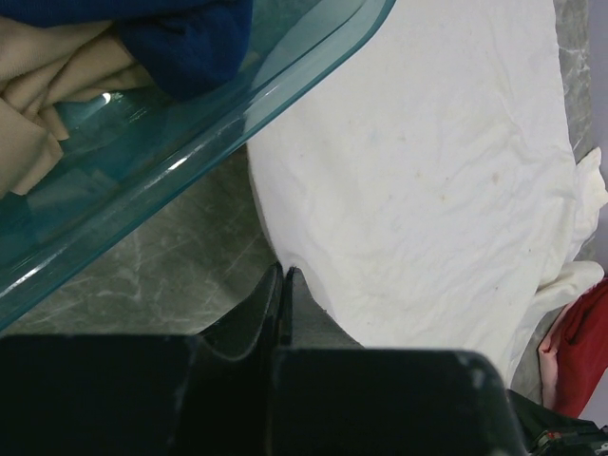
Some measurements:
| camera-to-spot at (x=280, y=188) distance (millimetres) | 251 |
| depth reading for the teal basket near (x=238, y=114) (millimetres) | 149 |
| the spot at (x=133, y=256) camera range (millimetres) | 220 |
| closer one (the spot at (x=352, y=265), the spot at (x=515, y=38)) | spot at (x=352, y=265) |
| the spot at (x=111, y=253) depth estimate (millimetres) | 213 |
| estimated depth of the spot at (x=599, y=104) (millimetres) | 520 |
